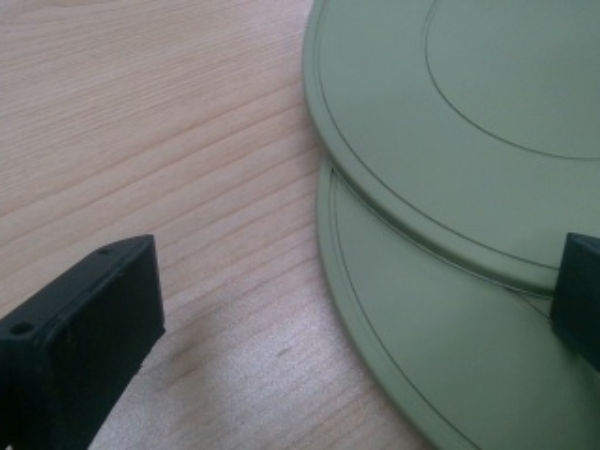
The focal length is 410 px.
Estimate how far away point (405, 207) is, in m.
0.100
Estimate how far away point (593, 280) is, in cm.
7.6
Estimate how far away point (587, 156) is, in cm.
10.5
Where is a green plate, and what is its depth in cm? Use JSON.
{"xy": [494, 389], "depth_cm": 8.4}
